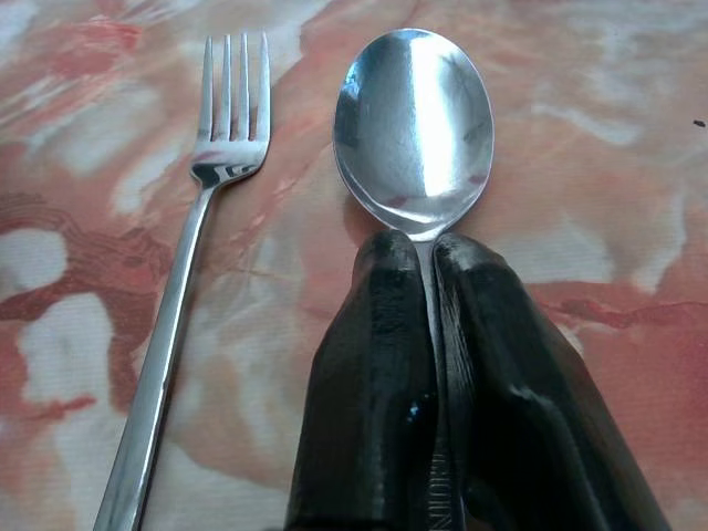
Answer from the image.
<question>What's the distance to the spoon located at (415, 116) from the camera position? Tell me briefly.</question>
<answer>Measured from the camera, the spoon located at (415, 116) is 12.4 centimetres away.</answer>
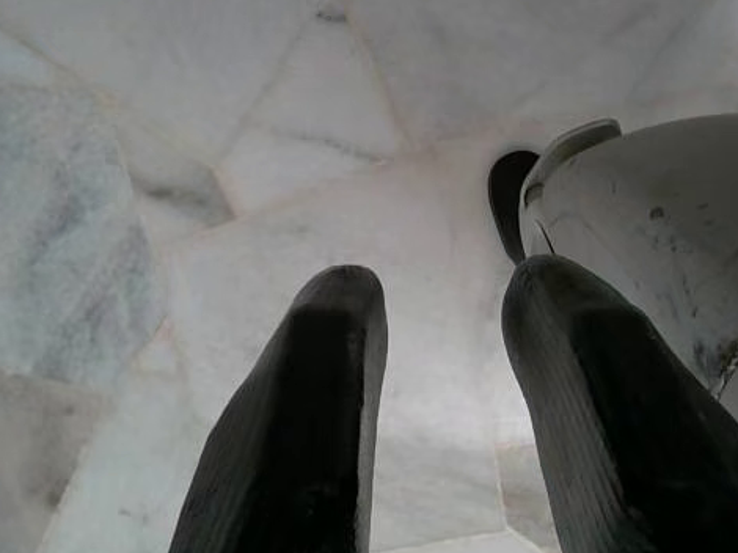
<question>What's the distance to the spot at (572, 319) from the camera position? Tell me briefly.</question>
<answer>Measured from the camera, the spot at (572, 319) is 7.6 centimetres away.</answer>
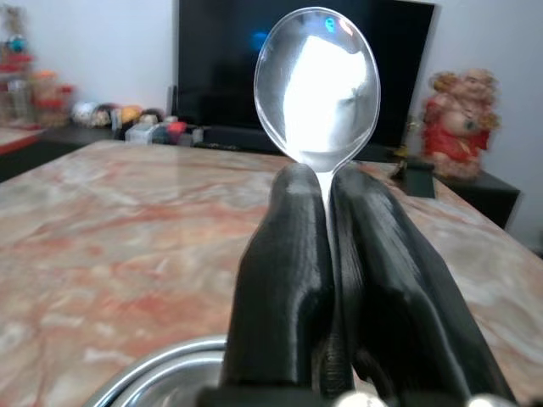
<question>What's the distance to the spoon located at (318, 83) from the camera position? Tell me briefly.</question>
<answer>Measured from the camera, the spoon located at (318, 83) is 11.4 centimetres away.</answer>
